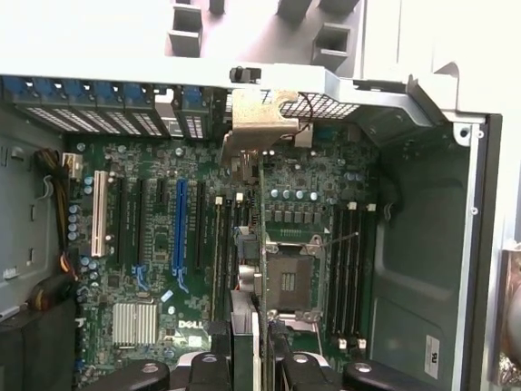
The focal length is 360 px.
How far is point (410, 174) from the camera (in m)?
0.319
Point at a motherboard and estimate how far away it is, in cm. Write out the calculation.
Location: (167, 238)
Opposite edges: (78, 261), (368, 251)
Apparent span = sqrt((368 - 78)^2 + (261 - 251)^2) = 290 px
Real span ≈ 30.2 cm
Depth = focal length * real span / apparent span = 360 * 30.2 / 290 = 37.5 cm
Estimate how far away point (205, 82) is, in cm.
22.0
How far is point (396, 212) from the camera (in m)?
0.346
